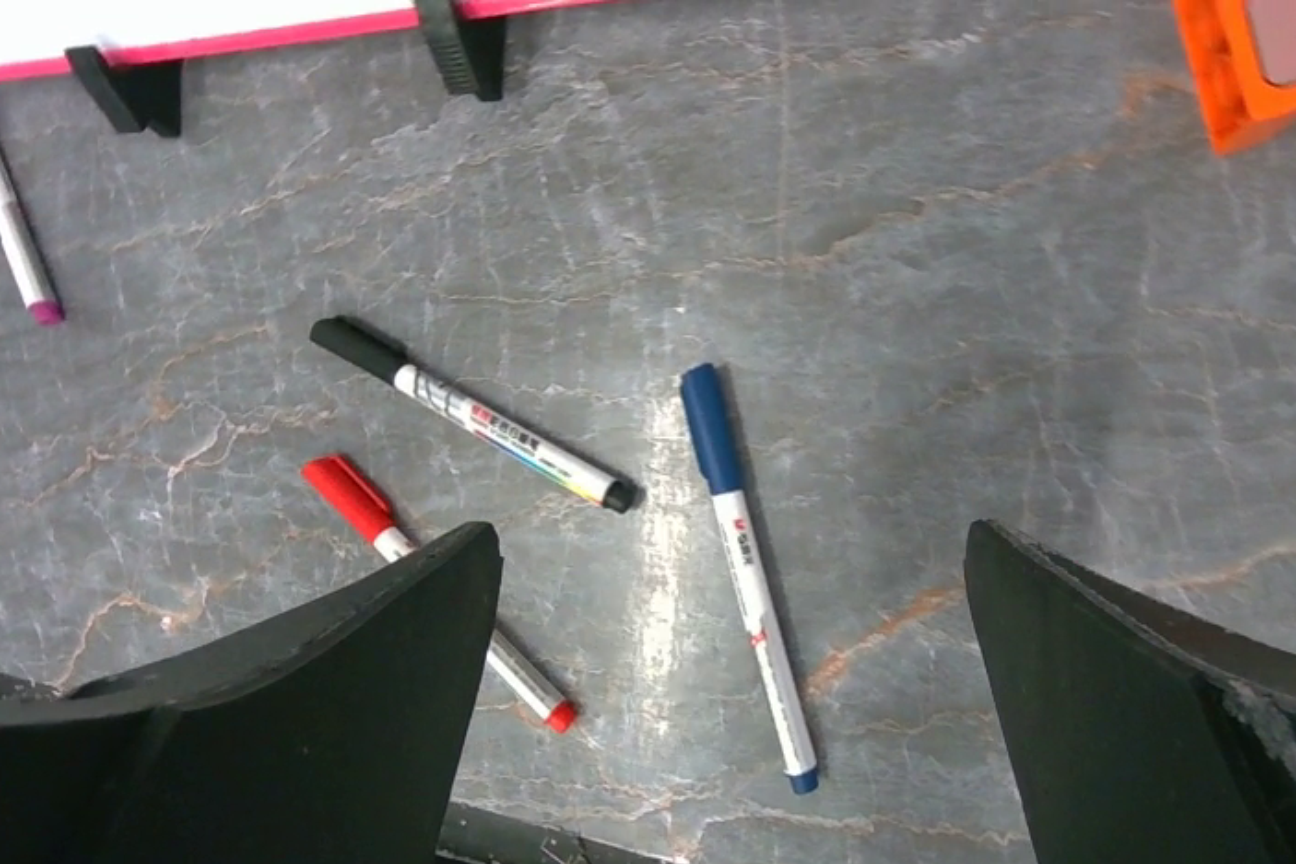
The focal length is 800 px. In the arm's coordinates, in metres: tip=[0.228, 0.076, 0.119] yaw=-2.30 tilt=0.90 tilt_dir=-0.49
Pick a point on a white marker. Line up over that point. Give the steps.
White marker: at (23, 258)
Where the gripper would land: (836, 490)
Gap right in the image ≈ -0.353 m
Gap up in the image ≈ 0.094 m
Image right, in the arm's axes = (cos(yaw), sin(yaw)) = (cos(-2.30), sin(-2.30)) = (-0.666, -0.746)
Image up, in the arm's axes = (-sin(yaw), cos(yaw)) = (0.746, -0.666)
Move = gap right * image right + gap up * image up = -0.353 * (-0.666, -0.746) + 0.094 * (0.746, -0.666) = (0.305, 0.201) m
Target = tip + move = (0.228, 0.076) + (0.305, 0.201) = (0.533, 0.277) m
Length of the move = sqrt(0.305^2 + 0.201^2) = 0.365 m
Lined up before the move (within 0.02 m)? 0.365 >= 0.02, so no
